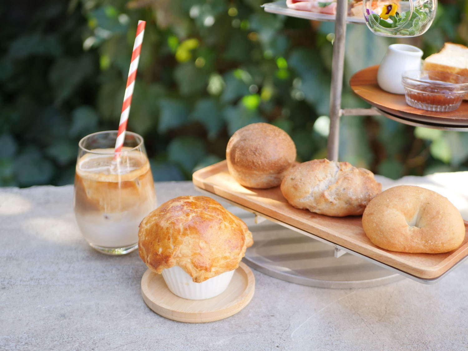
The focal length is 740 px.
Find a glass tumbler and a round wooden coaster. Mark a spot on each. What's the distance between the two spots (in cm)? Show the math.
Glass tumbler: at (112, 191), depth ≈ 71.3 cm
Round wooden coaster: at (198, 307), depth ≈ 66.4 cm
Gap in the image plane ≈ 13.4 cm
Depth gap = 71.3 - 66.4 = 4.9 cm
Straight-line distance = sqrt(gap in the image plane^2 + depth gap^2) = sqrt(13.4^2 + 4.9^2) = 14.3 cm
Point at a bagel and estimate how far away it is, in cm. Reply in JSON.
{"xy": [413, 221], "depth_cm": 64.8}
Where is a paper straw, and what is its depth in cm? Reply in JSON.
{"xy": [129, 88], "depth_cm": 71.0}
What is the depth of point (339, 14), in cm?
72.6
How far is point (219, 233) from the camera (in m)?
0.656
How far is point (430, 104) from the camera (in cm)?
66.8
